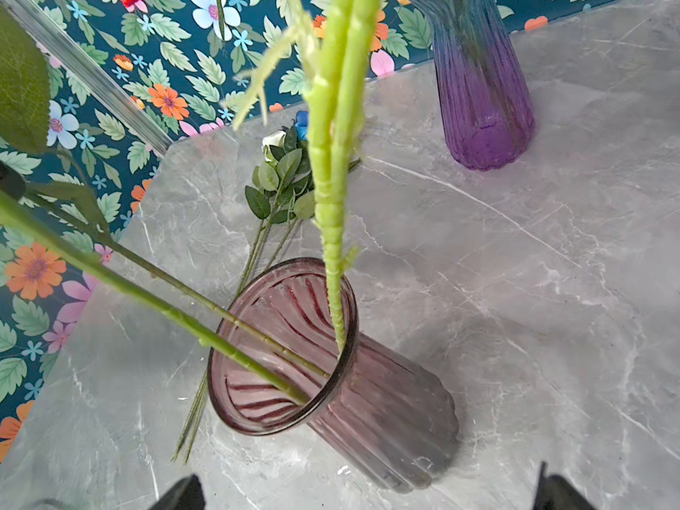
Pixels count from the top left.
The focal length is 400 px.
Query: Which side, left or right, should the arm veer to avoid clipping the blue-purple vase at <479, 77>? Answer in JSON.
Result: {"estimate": "left"}
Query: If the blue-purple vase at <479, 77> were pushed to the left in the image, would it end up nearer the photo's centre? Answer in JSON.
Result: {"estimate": "yes"}
